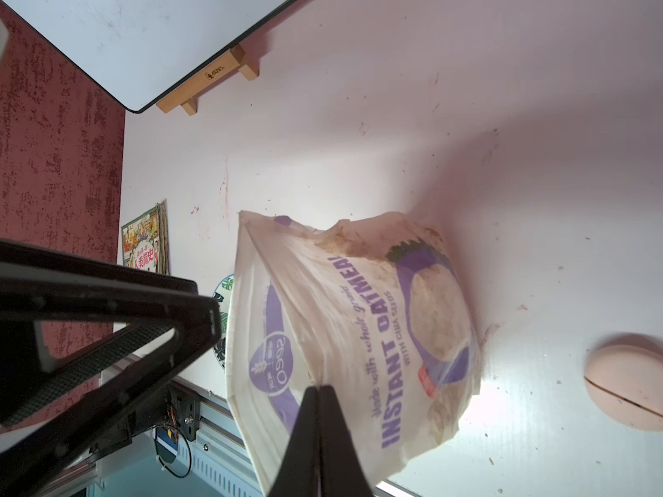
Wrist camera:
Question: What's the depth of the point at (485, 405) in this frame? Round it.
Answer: Roughly 26 centimeters.

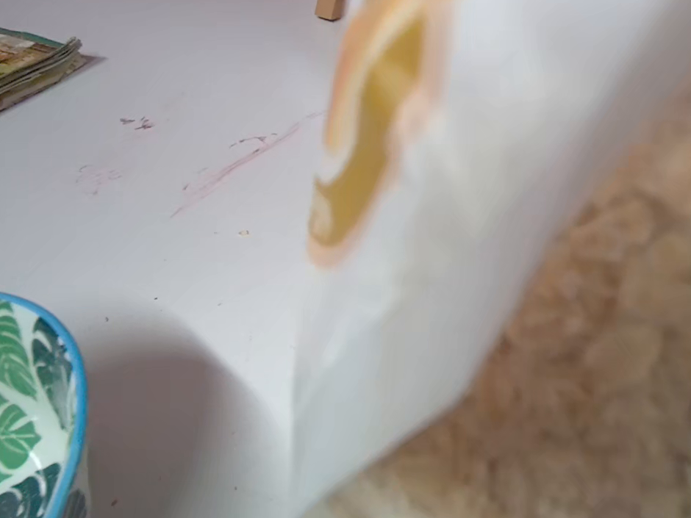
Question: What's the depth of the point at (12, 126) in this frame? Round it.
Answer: Roughly 36 centimeters.

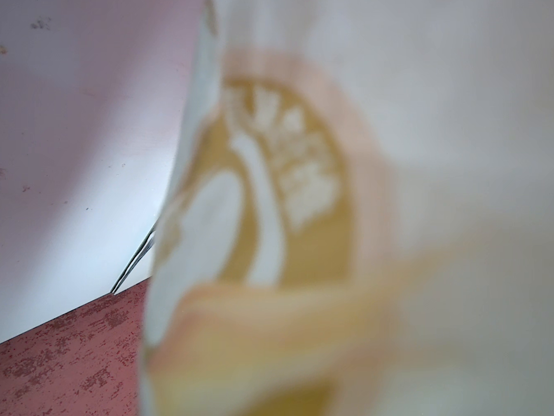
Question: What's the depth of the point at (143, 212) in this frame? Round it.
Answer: Roughly 37 centimeters.

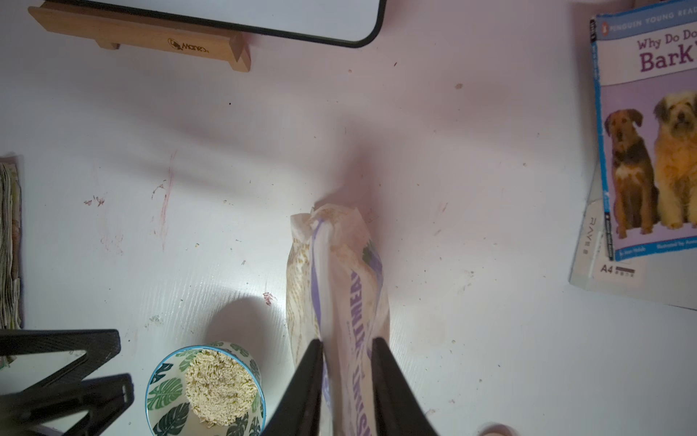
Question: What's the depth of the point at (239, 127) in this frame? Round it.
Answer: Roughly 28 centimeters.

